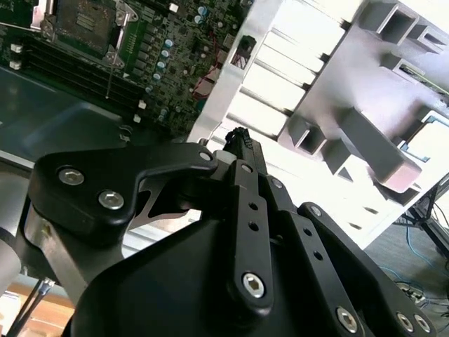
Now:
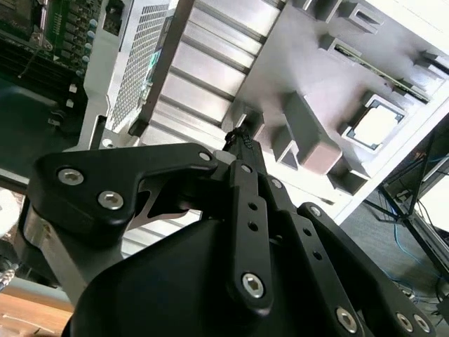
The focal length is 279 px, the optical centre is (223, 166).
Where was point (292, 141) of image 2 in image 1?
[352, 156]
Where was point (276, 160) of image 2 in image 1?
[333, 173]
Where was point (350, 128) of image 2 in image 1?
[404, 142]
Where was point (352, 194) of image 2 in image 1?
[403, 205]
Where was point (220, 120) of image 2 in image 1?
[277, 134]
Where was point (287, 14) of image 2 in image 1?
[352, 35]
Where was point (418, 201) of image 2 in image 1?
[434, 205]
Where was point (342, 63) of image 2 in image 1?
[401, 81]
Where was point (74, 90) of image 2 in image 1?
[143, 106]
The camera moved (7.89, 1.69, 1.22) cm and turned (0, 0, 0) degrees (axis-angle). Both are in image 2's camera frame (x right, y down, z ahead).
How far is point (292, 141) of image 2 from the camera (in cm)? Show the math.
In image 1: (352, 156)
Lens distortion: small
With the camera's turn undone = (352, 156) rotated by (0, 0, 0) degrees = (352, 156)
Shift in x = 352 - 292 = 60 px
Pixels from centre = 352 - 223 = 129 px
Depth = (focal length * move right - pixels from centre * move ahead) / shift = (279 * 7.89 - 129 * 1.22) / 60 = (2201.31 - 157.38) / 60 = 2043.93 / 60 = 34.1 cm
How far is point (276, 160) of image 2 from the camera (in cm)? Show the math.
In image 1: (333, 173)
Lens distortion: small
With the camera's turn undone = (333, 173) rotated by (0, 0, 0) degrees = (333, 173)
Shift in x = 333 - 276 = 57 px
Pixels from centre = 333 - 223 = 110 px
Depth = (focal length * move right - pixels from centre * move ahead) / shift = (279 * 7.89 - 110 * 1.22) / 57 = (2201.31 - 134.2) / 57 = 2067.11 / 57 = 36.3 cm
